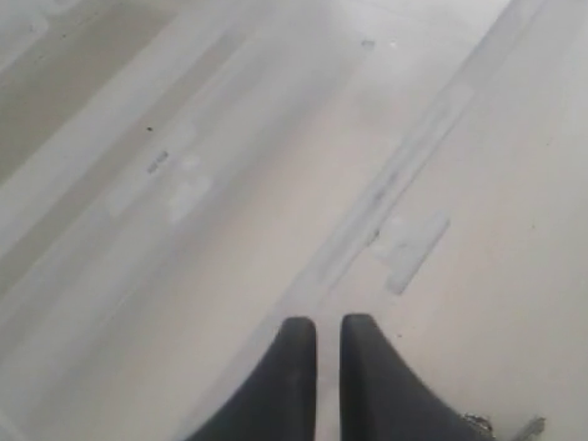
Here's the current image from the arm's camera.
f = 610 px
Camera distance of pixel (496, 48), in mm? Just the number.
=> 367
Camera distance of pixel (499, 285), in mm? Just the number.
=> 282
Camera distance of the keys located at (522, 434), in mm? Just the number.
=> 244
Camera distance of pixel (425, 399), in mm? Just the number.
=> 82
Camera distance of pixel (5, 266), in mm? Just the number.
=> 376
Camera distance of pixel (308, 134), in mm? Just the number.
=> 371
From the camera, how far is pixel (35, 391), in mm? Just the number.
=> 322
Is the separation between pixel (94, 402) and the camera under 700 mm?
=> Yes.
